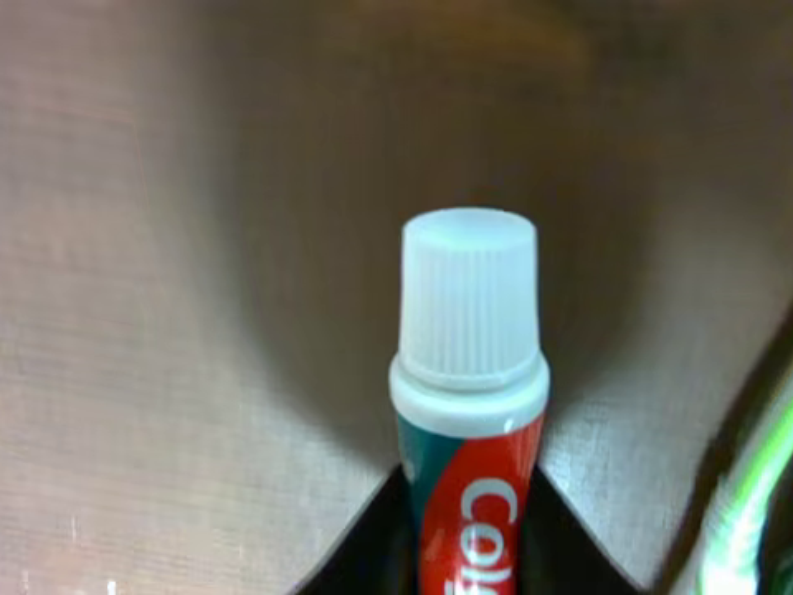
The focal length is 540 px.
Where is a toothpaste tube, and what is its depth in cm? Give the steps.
Location: (471, 372)
Endpoints: (394, 401), (546, 401)
Span in pixels = 546 − 394 = 152 px
Real span ≈ 2.0 cm
Depth = focal length × real span / span in pixels = 540 × 2.0 / 152 = 7.1 cm
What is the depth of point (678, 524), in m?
0.100
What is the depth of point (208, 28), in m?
0.067
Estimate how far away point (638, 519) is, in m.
0.100
